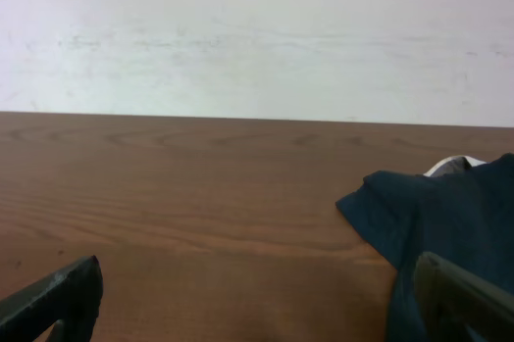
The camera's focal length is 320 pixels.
- range to the navy cloth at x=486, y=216 from gripper tips (cm): 32.4
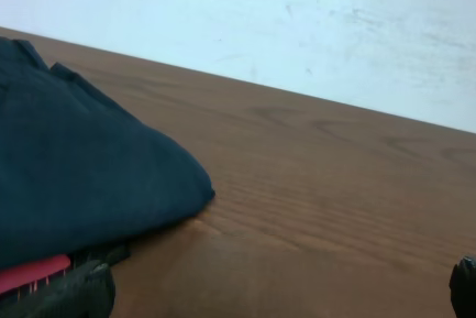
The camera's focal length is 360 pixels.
- range to the navy cloth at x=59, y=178 from gripper tips (cm): 19.0
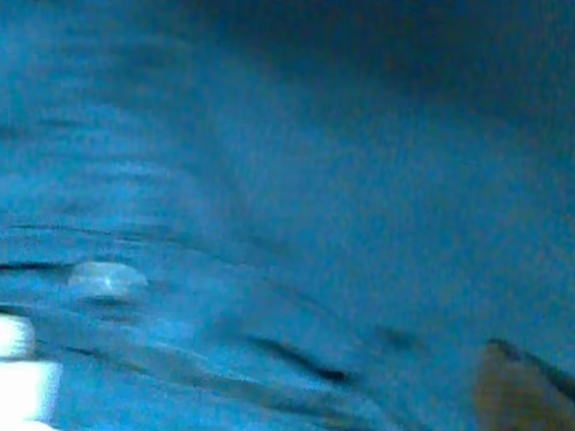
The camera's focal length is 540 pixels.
- range to the navy cloth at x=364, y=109 from gripper tips (cm): 14.7
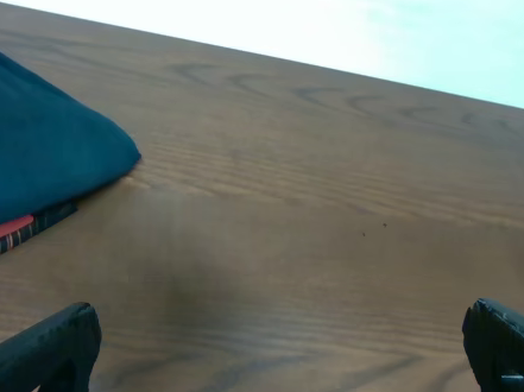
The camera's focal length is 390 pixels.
- range to the navy cloth at x=10, y=149 from gripper tips (cm): 32.7
